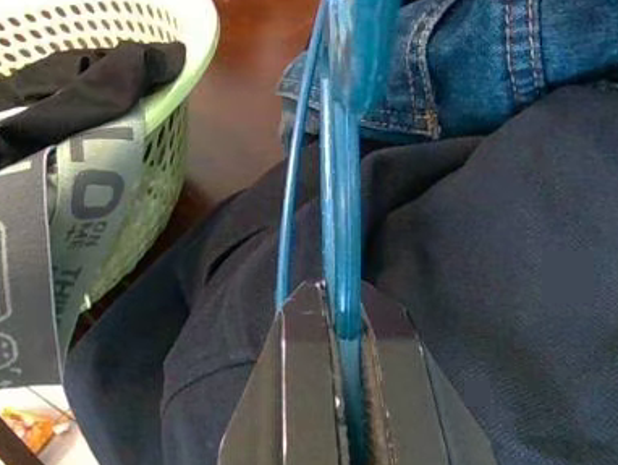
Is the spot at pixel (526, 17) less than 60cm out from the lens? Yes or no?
Yes.

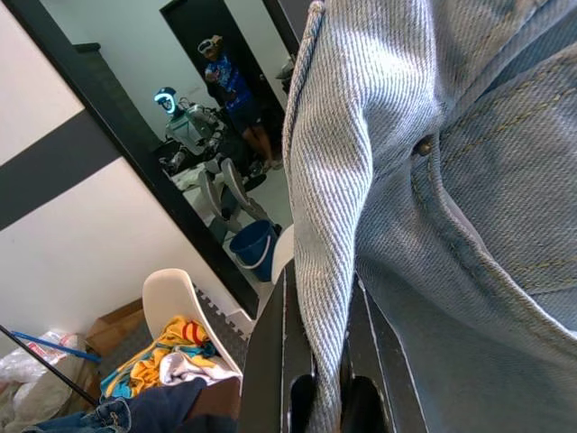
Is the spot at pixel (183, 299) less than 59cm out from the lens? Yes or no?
No.

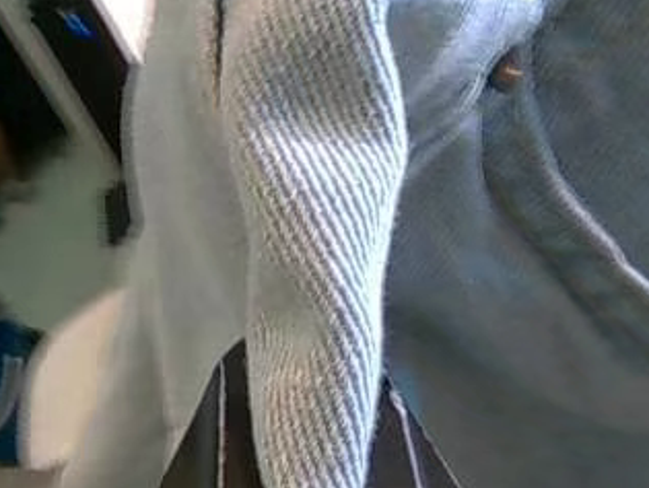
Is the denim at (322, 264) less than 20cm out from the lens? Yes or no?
Yes.

